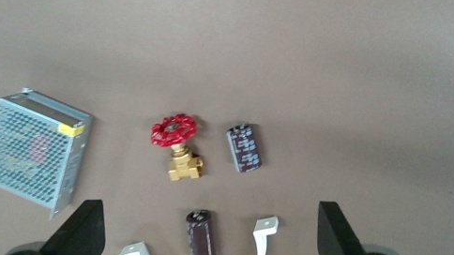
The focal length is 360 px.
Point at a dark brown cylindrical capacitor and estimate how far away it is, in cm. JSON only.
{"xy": [200, 217], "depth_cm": 42.5}
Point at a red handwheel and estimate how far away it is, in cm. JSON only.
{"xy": [177, 128], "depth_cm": 39.2}
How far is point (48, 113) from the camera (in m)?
0.420
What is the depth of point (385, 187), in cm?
40.1
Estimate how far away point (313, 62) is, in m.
0.391
